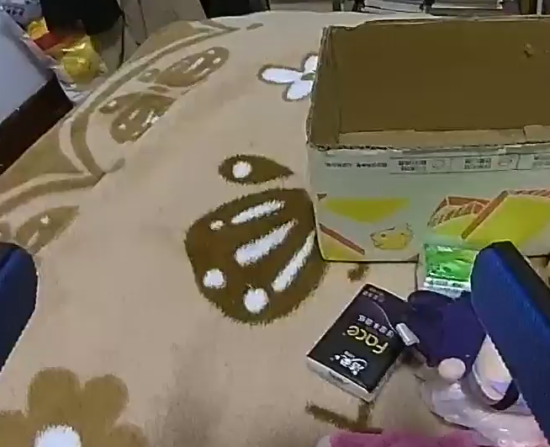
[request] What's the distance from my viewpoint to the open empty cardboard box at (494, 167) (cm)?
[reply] 28.2
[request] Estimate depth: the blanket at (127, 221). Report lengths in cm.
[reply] 42.2
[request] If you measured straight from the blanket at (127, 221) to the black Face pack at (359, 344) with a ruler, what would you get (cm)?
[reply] 22.0
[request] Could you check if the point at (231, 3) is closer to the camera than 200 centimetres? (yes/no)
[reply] yes
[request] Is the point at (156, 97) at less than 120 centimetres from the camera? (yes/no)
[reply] yes
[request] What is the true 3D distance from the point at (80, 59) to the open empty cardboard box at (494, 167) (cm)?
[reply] 117.5
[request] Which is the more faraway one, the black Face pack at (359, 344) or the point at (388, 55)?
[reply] point at (388, 55)
